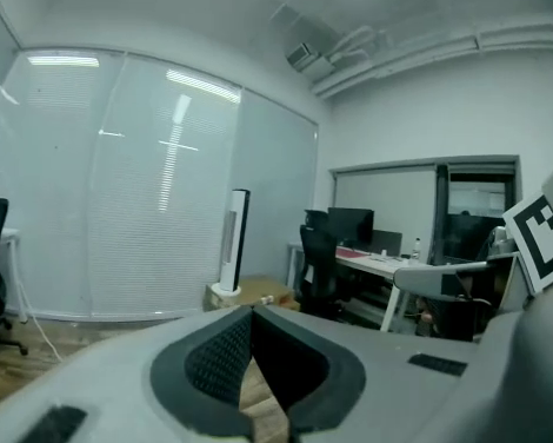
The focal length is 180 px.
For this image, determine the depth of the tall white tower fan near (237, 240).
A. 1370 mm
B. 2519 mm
A
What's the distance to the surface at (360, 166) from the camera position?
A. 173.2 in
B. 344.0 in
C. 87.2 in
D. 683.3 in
C
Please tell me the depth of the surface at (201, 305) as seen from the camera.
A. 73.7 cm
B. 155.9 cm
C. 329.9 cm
B
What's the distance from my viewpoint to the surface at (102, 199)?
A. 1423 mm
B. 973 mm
B
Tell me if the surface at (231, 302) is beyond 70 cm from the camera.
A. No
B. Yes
B
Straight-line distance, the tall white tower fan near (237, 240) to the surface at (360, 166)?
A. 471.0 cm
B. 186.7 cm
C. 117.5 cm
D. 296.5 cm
B
